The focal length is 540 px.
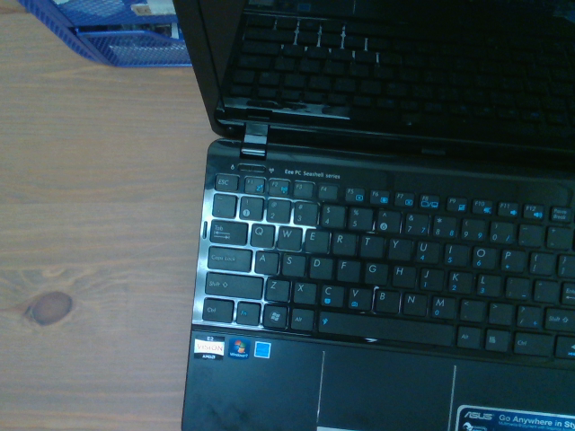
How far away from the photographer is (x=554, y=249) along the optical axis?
310 millimetres

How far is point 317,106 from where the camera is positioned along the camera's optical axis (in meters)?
0.323

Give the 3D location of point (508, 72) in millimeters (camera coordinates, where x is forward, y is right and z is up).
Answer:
(326, 130, 82)

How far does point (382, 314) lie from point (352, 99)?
0.415ft

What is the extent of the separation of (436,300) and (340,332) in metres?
0.057

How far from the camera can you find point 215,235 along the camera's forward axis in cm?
31.1

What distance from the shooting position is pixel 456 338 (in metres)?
0.302

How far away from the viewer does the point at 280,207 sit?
312mm

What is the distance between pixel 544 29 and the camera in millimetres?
329

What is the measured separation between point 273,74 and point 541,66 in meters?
0.159

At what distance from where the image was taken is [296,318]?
0.305 m

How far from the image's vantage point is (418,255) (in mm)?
310

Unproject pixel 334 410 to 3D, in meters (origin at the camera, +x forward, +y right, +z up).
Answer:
(0.299, 0.025, -0.109)

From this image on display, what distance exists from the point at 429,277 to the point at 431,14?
0.512 feet

